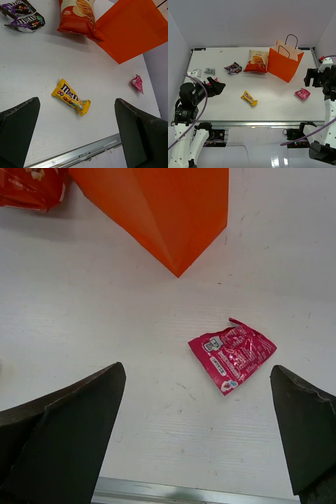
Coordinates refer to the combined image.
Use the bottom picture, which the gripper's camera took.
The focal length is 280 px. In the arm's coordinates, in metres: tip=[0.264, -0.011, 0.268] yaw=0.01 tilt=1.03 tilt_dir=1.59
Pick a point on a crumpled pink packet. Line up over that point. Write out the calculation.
Crumpled pink packet: at (231, 356)
Going straight down, the gripper lands at: (207, 375)
Offset right in the image ≈ 0.032 m
Offset up in the image ≈ 0.028 m
Image right, in the arm's axes = (cos(yaw), sin(yaw)) = (cos(0.01), sin(0.01)) = (1.000, 0.010)
Image up, in the arm's axes = (-sin(yaw), cos(yaw)) = (-0.010, 1.000)
Move = offset right · image right + offset up · image up = 0.032 · (1.000, 0.010) + 0.028 · (-0.010, 1.000) = (0.032, 0.028) m
Goal = tip + move = (0.264, -0.011) + (0.032, 0.028) = (0.296, 0.017) m
Distance to move = √(0.032² + 0.028²) = 0.043 m
Lined up before moving (within 0.02 m)? 0.043 ≥ 0.02, so no
